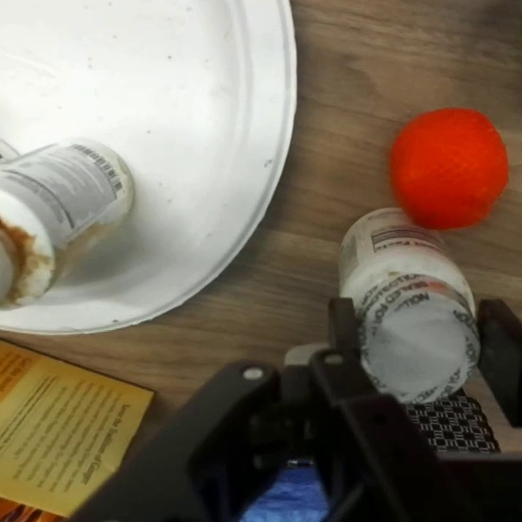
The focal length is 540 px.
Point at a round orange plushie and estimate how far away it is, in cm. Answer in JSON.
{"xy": [447, 155], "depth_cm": 18.5}
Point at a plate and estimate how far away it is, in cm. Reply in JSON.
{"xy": [149, 71], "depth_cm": 21.3}
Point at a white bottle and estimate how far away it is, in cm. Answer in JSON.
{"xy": [14, 220], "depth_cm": 15.6}
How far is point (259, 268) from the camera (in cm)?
24.5
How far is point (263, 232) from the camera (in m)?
0.24
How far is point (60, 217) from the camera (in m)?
0.17
